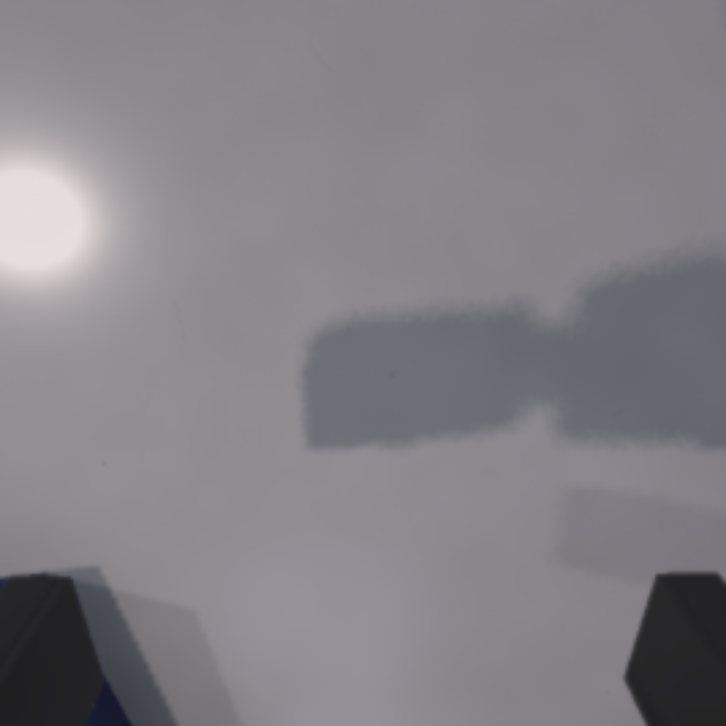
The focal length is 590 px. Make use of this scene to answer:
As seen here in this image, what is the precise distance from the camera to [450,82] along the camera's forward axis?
12.9 cm

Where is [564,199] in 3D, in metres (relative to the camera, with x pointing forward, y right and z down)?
(0.136, 0.043, -0.033)

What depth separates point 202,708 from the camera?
0.19 metres

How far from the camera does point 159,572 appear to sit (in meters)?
0.17

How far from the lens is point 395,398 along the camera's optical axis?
152mm

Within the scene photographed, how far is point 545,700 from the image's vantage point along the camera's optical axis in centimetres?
19.1

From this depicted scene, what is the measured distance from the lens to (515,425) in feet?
0.51

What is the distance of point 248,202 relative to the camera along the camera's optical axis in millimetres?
137

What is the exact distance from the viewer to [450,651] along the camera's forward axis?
18.3cm

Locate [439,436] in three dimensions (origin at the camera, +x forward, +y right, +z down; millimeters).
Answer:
(156, 21, 21)

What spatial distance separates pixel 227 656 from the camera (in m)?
0.18
